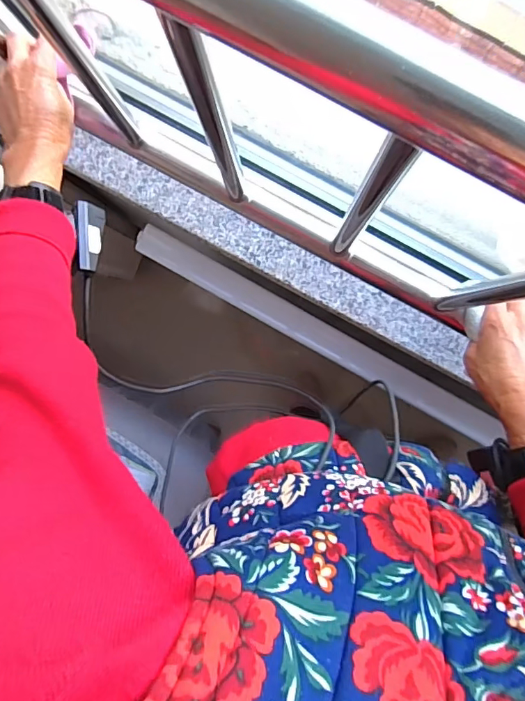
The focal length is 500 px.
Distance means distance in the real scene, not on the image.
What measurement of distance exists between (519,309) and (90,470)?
0.451 metres

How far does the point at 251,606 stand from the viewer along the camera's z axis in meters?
0.193

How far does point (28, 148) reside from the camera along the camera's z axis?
1.419ft

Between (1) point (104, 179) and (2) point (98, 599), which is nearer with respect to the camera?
(2) point (98, 599)

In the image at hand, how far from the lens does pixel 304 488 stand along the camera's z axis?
0.326 metres

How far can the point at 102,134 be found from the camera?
589 millimetres

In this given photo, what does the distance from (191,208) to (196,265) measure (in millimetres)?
123

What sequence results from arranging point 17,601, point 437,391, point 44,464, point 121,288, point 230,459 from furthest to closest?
point 121,288
point 437,391
point 230,459
point 44,464
point 17,601

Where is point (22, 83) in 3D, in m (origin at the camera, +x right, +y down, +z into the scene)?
(-0.218, -0.242, 0.451)

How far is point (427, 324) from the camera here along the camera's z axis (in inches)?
26.55

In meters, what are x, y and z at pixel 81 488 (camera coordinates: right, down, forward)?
(-0.087, 0.066, 0.238)

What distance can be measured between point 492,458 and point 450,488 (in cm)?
5.9

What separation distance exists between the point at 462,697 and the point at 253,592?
92 millimetres

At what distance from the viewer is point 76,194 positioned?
0.983 metres

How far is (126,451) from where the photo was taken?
3.178 feet

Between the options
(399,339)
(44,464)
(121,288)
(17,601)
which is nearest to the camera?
(17,601)

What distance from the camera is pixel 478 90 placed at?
0.668 feet

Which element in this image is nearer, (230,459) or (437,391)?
(230,459)

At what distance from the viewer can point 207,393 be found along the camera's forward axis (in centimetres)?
128.5

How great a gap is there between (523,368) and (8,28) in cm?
58.1

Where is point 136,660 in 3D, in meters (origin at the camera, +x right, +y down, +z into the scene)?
(-0.041, 0.102, 0.163)

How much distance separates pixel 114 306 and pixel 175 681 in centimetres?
123.7

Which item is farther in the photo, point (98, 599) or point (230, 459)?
point (230, 459)
